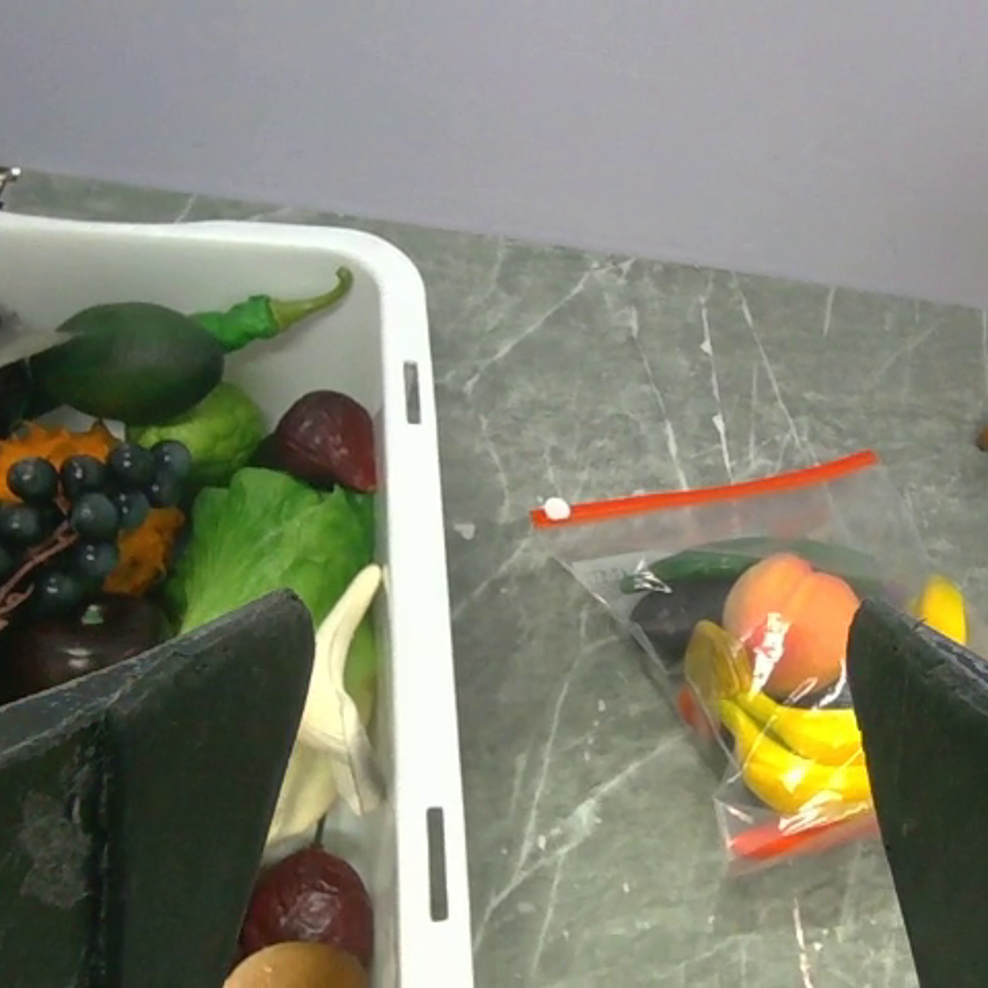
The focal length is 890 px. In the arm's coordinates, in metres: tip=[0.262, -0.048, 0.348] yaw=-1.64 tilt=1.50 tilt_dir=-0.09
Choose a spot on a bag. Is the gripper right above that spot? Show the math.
Bag: at (733, 571)
Going straight down, the gripper lands at: (456, 867)
Error right in the image ~ 0.143 m
Error up in the image ~ 0.183 m
Image right, in the arm's axes = (cos(yaw), sin(yaw)) = (cos(-1.64), sin(-1.64)) = (-0.069, -0.998)
Image up, in the arm's axes = (-sin(yaw), cos(yaw)) = (0.998, -0.069)
Move = error right * image right + error up * image up = 0.143 * (-0.069, -0.998) + 0.183 * (0.998, -0.069) = (0.173, -0.155) m
Target = tip + move = (0.262, -0.048) + (0.173, -0.155) = (0.435, -0.203) m
Length of the move = sqrt(0.173**2 + (-0.155)**2) = 0.232 m
Lined up (within 0.02 m)? 0.232 >= 0.02, so no
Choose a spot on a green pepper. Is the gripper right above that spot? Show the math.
Green pepper: at (260, 318)
Going straight down, the gripper lands at: (456, 867)
Error right in the image ~ -0.127 m
Error up in the image ~ 0.265 m
Image right, in the arm's axes = (cos(yaw), sin(yaw)) = (cos(-1.64), sin(-1.64)) = (-0.069, -0.998)
Image up, in the arm's axes = (-sin(yaw), cos(yaw)) = (0.998, -0.069)
Move = error right * image right + error up * image up = -0.127 * (-0.069, -0.998) + 0.265 * (0.998, -0.069) = (0.273, 0.108) m
Target = tip + move = (0.262, -0.048) + (0.273, 0.108) = (0.535, 0.060) m
Length of the move = sqrt(0.273**2 + 0.108**2) = 0.294 m
Lined up (within 0.02 m)? 0.294 >= 0.02, so no
